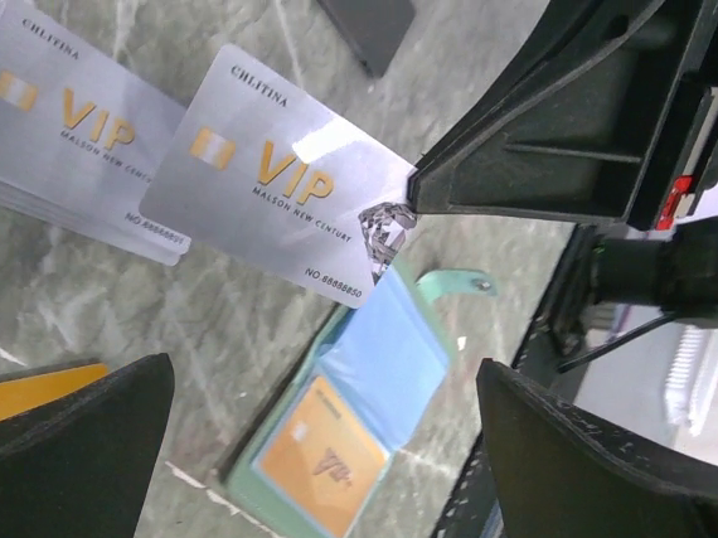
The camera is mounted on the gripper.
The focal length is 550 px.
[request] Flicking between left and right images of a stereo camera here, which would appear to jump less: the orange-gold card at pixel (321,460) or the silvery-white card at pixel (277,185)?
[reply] The orange-gold card.
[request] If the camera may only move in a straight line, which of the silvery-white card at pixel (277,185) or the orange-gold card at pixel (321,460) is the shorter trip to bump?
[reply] The silvery-white card.
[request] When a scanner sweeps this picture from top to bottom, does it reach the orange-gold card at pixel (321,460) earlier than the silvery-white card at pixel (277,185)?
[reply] No.
